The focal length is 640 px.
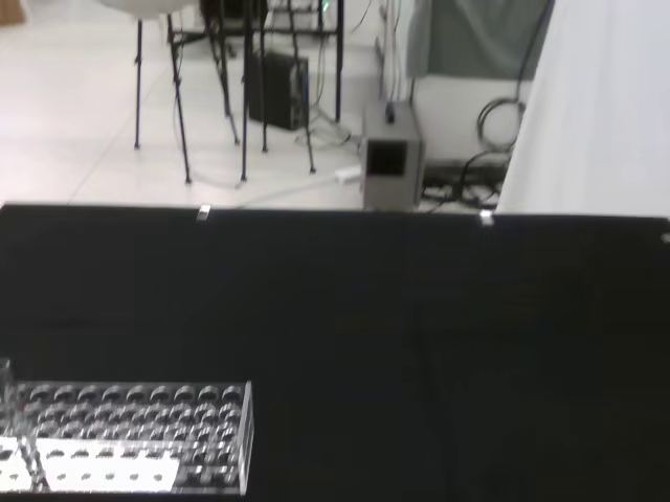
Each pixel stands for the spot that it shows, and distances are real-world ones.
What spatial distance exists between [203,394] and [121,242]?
0.399 meters

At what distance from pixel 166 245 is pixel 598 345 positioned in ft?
2.142

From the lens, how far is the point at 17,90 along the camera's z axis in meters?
3.604

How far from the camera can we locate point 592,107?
145.5 centimetres

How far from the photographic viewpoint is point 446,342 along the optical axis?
84.0cm

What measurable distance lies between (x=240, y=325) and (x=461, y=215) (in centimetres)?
47.8

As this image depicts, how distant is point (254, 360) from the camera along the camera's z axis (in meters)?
0.799

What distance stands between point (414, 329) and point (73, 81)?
3.514 metres

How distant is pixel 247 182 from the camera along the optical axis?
2.712 m

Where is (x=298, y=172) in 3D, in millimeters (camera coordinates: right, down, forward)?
(-172, -353, 2810)

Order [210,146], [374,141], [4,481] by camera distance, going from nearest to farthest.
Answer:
[4,481] → [374,141] → [210,146]

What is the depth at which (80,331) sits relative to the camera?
33.04 inches

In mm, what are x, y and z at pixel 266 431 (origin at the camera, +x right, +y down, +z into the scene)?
(-78, 197, 703)

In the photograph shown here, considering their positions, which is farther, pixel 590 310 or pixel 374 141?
pixel 374 141

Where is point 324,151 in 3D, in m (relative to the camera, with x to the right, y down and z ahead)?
(-0.066, -0.475, 2.996)

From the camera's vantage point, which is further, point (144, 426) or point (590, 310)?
point (590, 310)

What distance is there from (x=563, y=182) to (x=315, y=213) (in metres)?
0.770

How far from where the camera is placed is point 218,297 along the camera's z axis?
0.908m

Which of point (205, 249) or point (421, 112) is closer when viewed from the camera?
point (205, 249)

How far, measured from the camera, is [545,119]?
65.97 inches

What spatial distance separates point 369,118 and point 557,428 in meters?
1.745

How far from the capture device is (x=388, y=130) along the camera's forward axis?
2230 millimetres

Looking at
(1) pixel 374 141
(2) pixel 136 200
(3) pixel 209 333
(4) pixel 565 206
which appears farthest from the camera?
(2) pixel 136 200
